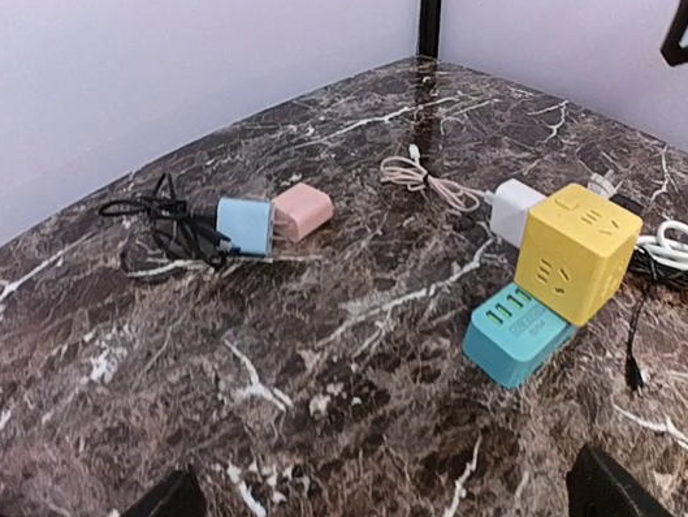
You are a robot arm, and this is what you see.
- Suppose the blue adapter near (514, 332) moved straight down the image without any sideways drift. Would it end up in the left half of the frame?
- No.
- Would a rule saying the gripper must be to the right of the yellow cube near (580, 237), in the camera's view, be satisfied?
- No.
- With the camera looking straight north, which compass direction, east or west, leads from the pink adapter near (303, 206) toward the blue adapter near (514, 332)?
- East.
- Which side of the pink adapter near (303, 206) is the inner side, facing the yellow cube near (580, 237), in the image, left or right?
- Right.
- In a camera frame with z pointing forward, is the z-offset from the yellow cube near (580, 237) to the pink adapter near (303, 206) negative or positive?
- Positive.
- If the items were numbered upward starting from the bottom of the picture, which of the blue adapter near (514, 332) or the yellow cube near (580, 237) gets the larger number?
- The yellow cube.
